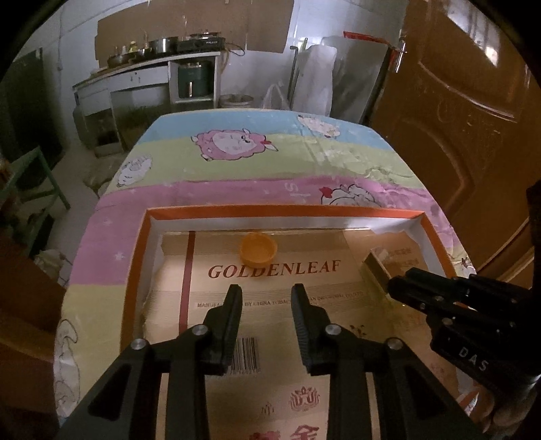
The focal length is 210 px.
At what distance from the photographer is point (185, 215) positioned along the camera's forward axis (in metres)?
0.17

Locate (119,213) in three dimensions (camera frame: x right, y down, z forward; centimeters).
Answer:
(-16.5, -2.6, 18.7)

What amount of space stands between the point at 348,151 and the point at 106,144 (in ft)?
6.25

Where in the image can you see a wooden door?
(456, 112)

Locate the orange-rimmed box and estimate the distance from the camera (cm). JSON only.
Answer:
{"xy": [284, 212], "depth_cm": 17.9}

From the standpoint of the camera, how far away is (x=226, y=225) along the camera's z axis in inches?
7.15

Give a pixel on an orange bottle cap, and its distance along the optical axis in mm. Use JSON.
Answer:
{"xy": [259, 249], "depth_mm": 170}

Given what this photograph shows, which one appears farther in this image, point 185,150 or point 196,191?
point 185,150

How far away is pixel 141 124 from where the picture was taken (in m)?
1.25

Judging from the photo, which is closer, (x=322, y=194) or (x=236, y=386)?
(x=236, y=386)

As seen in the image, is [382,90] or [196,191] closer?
[196,191]

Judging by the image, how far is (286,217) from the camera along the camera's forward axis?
18.3 cm

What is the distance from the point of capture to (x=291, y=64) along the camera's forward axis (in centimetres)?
134.3

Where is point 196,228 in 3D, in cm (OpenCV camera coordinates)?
(-6.4, -0.7, 18.0)

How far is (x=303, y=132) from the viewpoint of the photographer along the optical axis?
1.126 feet

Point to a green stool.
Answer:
(57, 188)

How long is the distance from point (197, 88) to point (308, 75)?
2.570ft

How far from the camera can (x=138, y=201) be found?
201 millimetres

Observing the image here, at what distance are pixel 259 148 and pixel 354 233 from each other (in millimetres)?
185

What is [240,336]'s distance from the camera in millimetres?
132

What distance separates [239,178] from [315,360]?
0.22 meters
